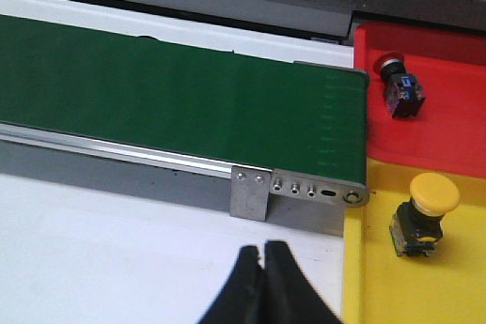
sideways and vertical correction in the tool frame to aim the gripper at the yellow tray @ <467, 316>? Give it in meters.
0.161 right and 0.181 down
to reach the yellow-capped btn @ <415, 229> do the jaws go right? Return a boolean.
True
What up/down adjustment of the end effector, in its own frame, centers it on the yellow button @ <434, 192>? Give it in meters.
0.083 down
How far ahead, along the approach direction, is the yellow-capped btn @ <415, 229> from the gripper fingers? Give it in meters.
0.236
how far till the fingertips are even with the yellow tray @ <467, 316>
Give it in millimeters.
206
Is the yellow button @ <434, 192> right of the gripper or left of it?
right
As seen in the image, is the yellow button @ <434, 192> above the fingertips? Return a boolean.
True
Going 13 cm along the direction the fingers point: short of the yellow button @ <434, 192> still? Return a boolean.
True
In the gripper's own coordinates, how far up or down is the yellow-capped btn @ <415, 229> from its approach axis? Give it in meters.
0.120 down
